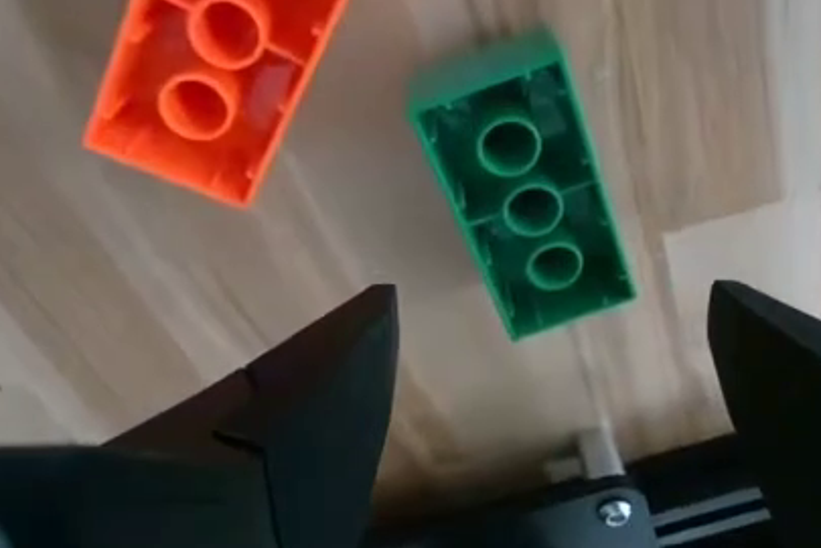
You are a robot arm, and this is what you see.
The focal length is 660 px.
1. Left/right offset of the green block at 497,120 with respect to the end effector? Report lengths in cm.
left 1.1
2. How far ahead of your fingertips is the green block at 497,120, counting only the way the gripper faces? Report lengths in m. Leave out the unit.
0.031
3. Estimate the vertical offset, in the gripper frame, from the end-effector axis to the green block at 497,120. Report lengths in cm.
up 2.4
